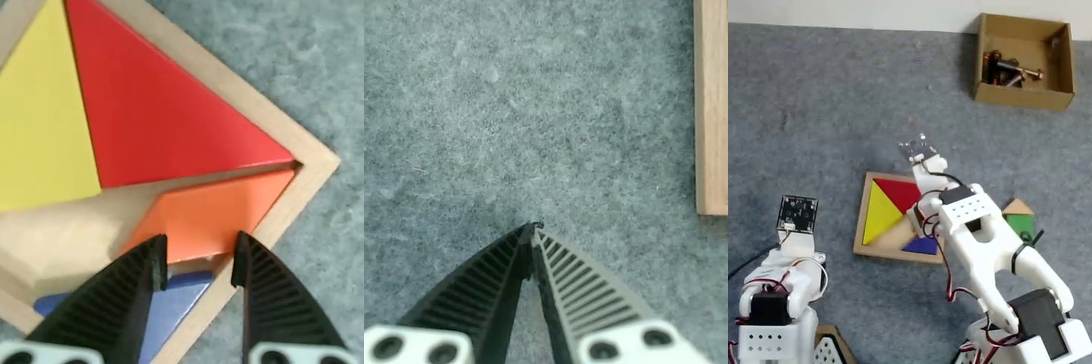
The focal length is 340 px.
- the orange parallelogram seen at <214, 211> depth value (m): 0.13
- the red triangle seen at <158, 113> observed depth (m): 0.12
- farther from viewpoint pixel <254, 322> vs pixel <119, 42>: pixel <119, 42>
